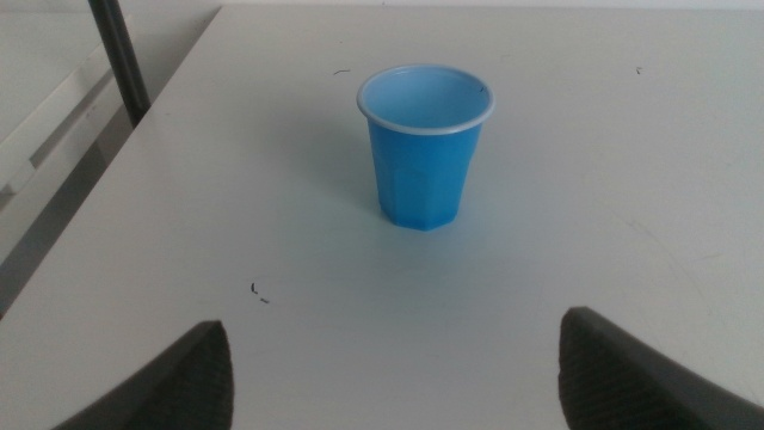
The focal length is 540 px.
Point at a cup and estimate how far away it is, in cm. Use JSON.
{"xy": [425, 142], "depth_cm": 26.9}
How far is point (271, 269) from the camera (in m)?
0.30
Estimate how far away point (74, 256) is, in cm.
31.1
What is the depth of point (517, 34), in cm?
54.3
